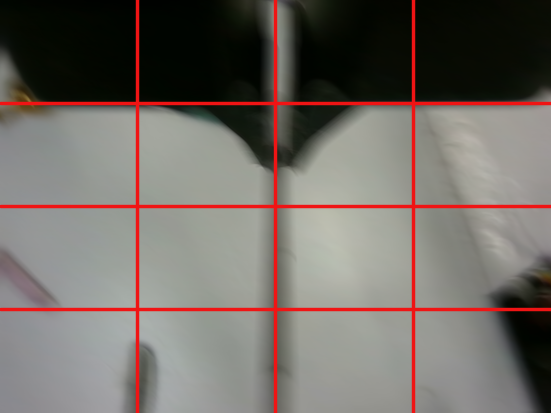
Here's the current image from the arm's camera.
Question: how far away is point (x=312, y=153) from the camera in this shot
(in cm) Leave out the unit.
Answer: 39.2

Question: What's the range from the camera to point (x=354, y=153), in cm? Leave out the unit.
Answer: 40.6

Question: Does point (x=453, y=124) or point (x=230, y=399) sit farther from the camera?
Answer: point (x=453, y=124)

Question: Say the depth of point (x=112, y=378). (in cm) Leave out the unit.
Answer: 32.4

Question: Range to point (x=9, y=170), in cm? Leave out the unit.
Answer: 31.0

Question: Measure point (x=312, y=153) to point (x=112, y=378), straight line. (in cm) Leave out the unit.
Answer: 31.1

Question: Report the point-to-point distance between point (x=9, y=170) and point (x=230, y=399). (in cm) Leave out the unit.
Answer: 31.1

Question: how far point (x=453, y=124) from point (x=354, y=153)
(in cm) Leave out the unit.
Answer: 15.1

